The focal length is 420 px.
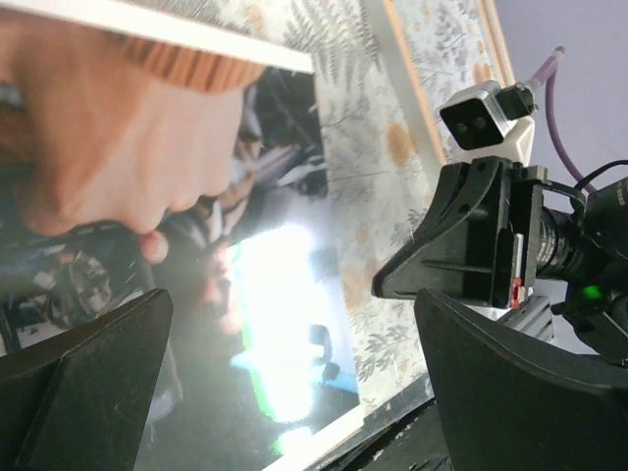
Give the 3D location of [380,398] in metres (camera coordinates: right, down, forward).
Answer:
(0.058, 0.144, 0.370)

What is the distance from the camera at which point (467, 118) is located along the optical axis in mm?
311

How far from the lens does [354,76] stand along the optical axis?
0.39 m

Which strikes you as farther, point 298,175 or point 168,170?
point 298,175

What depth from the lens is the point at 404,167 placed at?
439 mm

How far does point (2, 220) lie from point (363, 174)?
279 millimetres

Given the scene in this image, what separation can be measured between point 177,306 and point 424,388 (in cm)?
29.2

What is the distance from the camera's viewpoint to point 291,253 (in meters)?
0.30

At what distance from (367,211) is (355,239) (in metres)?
0.03

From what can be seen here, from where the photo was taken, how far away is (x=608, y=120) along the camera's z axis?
0.67m

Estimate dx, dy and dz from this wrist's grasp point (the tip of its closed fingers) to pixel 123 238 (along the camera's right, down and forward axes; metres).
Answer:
(-0.092, -0.019, 0.066)

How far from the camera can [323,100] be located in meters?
0.35

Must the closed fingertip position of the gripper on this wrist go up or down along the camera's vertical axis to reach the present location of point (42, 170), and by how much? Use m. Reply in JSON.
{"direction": "up", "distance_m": 0.051}

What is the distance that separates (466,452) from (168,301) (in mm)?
101

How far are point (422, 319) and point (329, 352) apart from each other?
188 millimetres

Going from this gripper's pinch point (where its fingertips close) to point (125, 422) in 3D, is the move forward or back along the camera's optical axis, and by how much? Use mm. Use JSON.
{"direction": "back", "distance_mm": 44}

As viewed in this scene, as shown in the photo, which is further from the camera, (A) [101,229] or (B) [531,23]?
(B) [531,23]

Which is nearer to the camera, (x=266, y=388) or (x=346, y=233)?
(x=266, y=388)

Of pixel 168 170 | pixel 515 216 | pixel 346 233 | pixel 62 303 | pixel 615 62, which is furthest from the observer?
pixel 615 62

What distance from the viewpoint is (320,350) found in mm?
312

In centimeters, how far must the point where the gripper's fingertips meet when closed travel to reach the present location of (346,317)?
19.7

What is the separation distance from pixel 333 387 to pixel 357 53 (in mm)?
296

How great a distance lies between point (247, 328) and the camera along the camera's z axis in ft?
0.88

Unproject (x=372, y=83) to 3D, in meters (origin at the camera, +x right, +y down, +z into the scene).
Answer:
(0.056, -0.146, 0.409)

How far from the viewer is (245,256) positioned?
273mm

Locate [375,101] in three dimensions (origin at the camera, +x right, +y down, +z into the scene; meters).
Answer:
(0.059, -0.130, 0.411)

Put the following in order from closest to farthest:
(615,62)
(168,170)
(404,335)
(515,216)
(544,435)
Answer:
(544,435) → (168,170) → (515,216) → (404,335) → (615,62)
